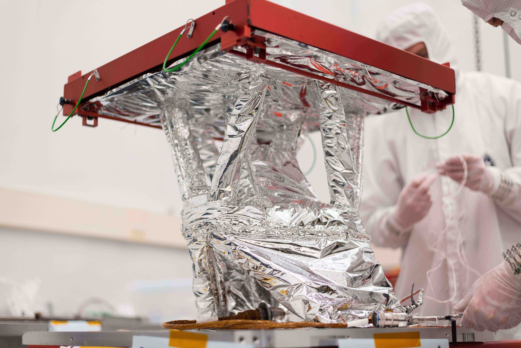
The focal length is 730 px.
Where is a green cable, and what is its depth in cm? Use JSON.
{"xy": [73, 109], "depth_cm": 151.7}
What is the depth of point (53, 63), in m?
2.51
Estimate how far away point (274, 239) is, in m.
1.34
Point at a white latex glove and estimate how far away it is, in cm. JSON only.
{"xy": [414, 201], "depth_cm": 190.3}
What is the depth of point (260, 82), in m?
1.38
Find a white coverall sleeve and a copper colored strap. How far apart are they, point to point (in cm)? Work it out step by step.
White coverall sleeve: at (380, 187), depth ≈ 219.7 cm
Copper colored strap: at (248, 324), depth ≈ 124.5 cm
Gap across the image ≈ 44.0 cm
Depth gap = 219.7 - 124.5 = 95.2 cm
Distance = sqrt(gap across the image^2 + depth gap^2) = sqrt(44.0^2 + 95.2^2) = 104.9 cm
